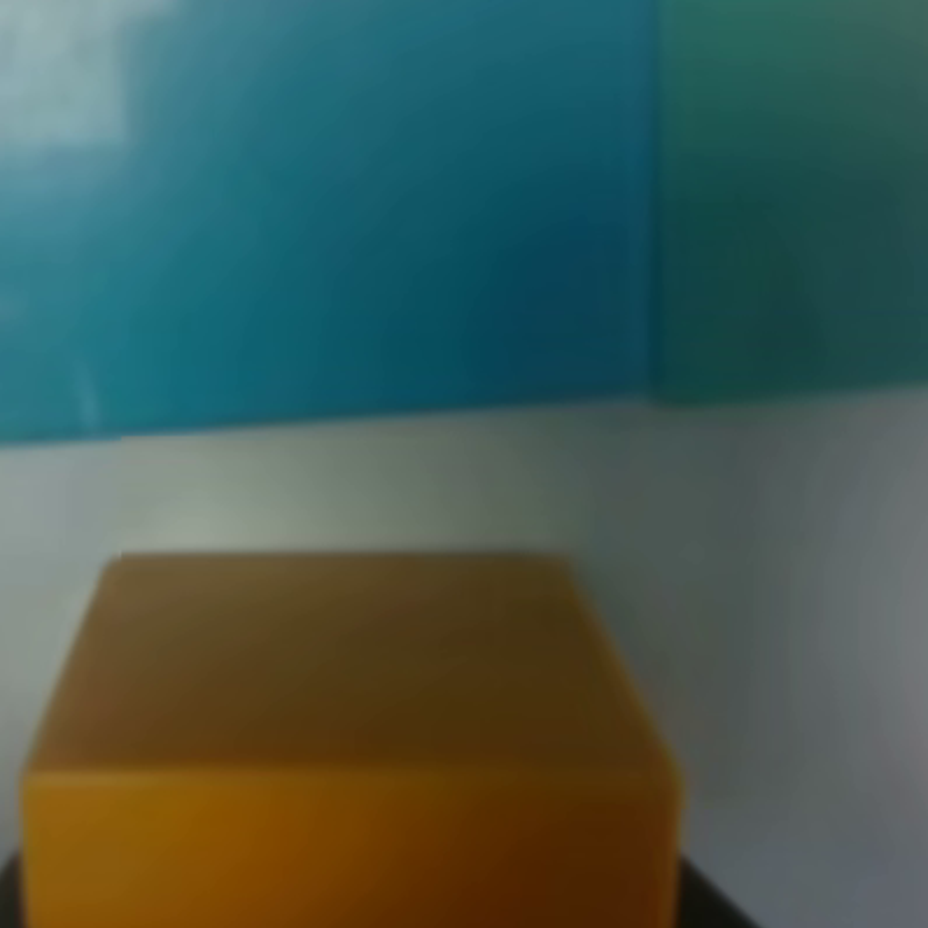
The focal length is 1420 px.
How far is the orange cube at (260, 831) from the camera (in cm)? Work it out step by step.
Actual span ≈ 4.0 cm
Edges: (24, 831), (677, 831)
Apparent span = 677 − 24 = 653 px
Distance from the camera = focal length × actual span ÷ apparent span = 1420 × 4.0 ÷ 653 = 8.7 cm
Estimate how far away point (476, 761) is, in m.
0.086
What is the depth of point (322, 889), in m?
0.087
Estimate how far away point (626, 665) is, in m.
0.132
